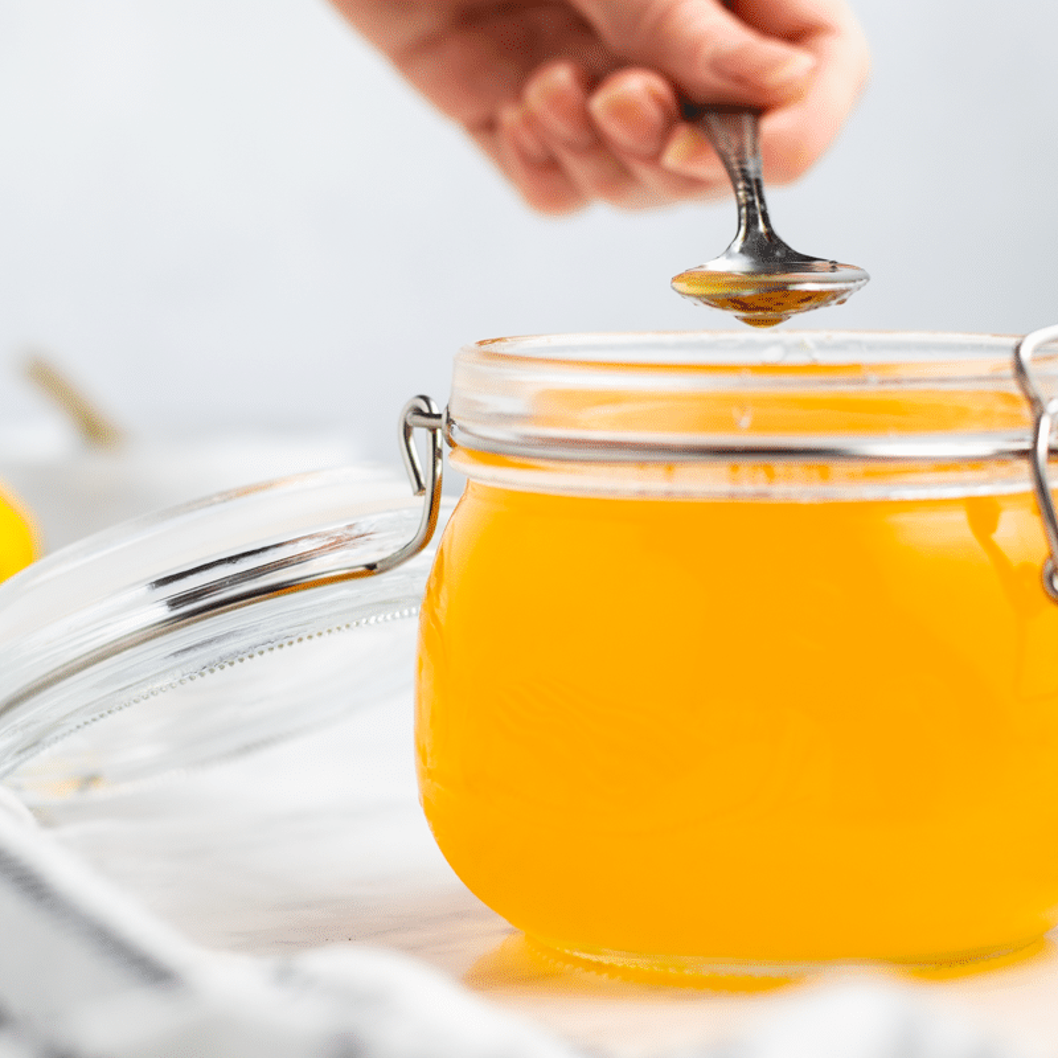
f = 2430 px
How wide must the gripper open to fit around the metal spoon at (757, 245)? Reply in plain English.
A grasp on the metal spoon at (757, 245) requires a jaw opening of about 3.3 cm.
Please tell me the depth of the jar rim at (759, 407) as seen from the camera. Reply in plain English.
The jar rim at (759, 407) sits 34.0 cm from the camera.
Say how far the glass jar at (668, 644) is from the open glass lid at (192, 634). Reply in plain English.
A straight line from the glass jar at (668, 644) to the open glass lid at (192, 634) would be 8.9 cm long.
Who is nearer to the camera, the orange syrup in jar at (773, 709) or the open glass lid at (192, 634)? Reply in plain English.
Of the orange syrup in jar at (773, 709) and the open glass lid at (192, 634), the shallower in depth is the orange syrup in jar.
At what distance from the camera does the metal spoon at (757, 245) appear? Reply in plain English.
Judging by eye, the metal spoon at (757, 245) is 43.2 cm from the camera.
